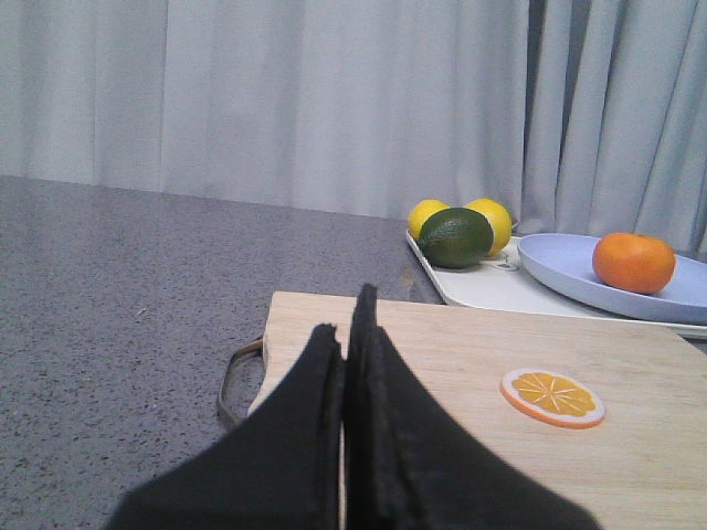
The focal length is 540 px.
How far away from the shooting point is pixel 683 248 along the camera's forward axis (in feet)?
2.764

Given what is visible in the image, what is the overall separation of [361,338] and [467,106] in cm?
69.3

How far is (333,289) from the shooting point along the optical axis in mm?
485

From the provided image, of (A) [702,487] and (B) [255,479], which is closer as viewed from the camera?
(B) [255,479]

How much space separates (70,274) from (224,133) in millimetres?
349

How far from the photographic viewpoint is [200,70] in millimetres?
719

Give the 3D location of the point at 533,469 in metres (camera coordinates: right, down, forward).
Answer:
(0.083, 0.106, 0.253)

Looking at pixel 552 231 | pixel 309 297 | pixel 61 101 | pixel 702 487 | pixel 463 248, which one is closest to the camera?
pixel 702 487

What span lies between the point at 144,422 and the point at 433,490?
249 mm

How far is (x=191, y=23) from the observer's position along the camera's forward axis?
703 mm

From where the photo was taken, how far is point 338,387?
0.341 feet

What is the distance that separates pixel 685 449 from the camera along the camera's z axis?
28.2cm

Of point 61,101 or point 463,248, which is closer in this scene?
point 463,248

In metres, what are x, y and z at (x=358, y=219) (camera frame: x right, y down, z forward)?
(0.006, -0.030, 0.770)

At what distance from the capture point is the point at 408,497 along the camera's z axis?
6.2 centimetres

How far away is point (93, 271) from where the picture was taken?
1.511ft

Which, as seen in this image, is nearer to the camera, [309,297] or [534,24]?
[309,297]

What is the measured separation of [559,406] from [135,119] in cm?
64.6

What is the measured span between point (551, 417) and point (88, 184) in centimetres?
69.1

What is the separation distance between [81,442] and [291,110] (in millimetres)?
560

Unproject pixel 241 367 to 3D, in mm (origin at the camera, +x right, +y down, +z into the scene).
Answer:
(-70, 79, 338)

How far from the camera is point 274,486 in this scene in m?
0.060

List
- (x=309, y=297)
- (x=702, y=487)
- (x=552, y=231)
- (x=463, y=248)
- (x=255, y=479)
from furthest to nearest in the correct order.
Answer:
(x=552, y=231)
(x=463, y=248)
(x=309, y=297)
(x=702, y=487)
(x=255, y=479)
